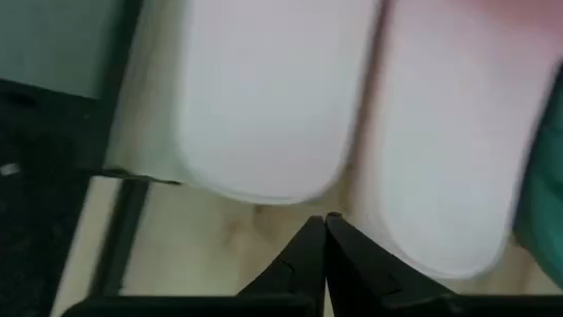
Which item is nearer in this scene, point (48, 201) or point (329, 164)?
point (329, 164)

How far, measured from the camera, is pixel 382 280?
0.06 meters

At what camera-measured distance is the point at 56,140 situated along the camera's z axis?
53.9 cm

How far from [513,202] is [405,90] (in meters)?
0.07

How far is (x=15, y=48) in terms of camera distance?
1.988ft

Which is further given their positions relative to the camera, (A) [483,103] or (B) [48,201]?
(B) [48,201]

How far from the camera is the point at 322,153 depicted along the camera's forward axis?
0.14 metres

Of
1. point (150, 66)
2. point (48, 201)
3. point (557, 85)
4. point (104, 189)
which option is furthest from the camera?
point (48, 201)

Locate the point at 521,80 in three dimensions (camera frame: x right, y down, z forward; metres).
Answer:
(0.113, -0.037, 0.155)

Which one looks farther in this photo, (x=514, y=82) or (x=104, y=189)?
(x=104, y=189)

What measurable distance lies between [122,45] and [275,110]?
0.06m

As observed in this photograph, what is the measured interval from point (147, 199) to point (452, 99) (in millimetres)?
257

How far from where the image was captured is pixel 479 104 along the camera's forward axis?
0.15m

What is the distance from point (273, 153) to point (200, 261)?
8.00 inches

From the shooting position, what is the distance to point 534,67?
156 mm

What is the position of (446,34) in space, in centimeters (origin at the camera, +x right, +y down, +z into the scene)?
(7.4, -5.6, 15.0)

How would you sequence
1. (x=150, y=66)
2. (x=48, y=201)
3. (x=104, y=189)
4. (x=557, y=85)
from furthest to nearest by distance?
(x=48, y=201) → (x=104, y=189) → (x=557, y=85) → (x=150, y=66)

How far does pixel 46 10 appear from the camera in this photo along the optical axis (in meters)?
0.62

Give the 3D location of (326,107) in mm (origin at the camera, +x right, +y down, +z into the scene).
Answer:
(19, -22, 144)

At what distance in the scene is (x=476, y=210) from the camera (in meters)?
0.15

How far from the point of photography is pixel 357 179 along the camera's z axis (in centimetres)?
15.3

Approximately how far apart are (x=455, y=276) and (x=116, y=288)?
270 millimetres

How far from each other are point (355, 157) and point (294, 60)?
0.05 meters
